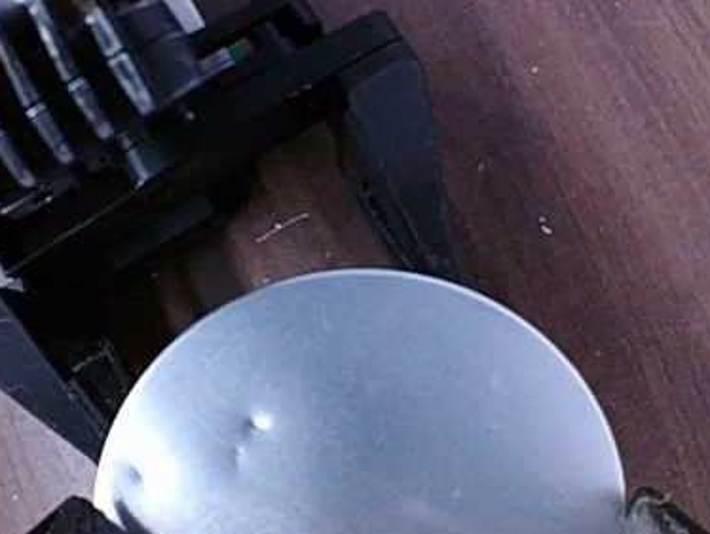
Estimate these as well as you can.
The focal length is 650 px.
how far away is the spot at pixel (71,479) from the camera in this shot Around 195 mm
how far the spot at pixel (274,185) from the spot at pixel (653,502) Around 151 mm
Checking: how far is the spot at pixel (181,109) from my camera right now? Around 133 mm
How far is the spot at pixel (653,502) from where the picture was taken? Around 87 mm
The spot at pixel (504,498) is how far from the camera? Around 92 mm
